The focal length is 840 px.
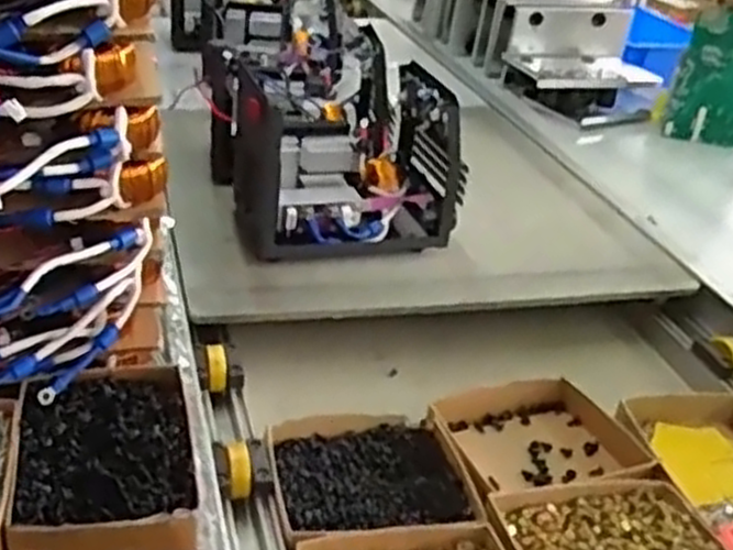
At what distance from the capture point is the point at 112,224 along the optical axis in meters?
0.674

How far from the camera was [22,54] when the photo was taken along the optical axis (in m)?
0.554

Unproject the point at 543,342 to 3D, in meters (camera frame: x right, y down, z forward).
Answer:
(0.195, 0.075, 0.990)

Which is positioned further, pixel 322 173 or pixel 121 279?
pixel 322 173

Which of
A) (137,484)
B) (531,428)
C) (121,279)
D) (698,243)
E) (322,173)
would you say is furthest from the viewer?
(698,243)

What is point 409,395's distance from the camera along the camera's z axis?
946mm

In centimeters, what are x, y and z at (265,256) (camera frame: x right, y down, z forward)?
(-11.8, -2.1, 96.3)

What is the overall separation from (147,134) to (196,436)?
0.793 ft

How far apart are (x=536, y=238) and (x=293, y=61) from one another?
646 millimetres

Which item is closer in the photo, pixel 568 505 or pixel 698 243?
pixel 568 505

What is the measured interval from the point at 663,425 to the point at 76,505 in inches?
23.20

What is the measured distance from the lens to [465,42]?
170.9 centimetres

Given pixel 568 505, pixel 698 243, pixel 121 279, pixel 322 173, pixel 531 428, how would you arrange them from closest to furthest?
pixel 121 279 → pixel 568 505 → pixel 531 428 → pixel 322 173 → pixel 698 243

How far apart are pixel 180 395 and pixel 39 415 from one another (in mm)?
114

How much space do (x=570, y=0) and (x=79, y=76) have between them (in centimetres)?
120.0

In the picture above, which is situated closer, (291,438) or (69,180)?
(69,180)

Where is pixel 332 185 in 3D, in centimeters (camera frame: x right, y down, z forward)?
(-4.3, -10.9, 102.6)

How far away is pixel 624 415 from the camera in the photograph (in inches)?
35.06

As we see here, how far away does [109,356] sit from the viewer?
2.334ft

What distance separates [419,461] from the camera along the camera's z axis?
79.1 cm

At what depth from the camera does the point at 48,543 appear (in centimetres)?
55.1

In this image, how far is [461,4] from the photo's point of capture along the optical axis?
5.607 feet

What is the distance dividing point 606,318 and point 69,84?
66.7 cm
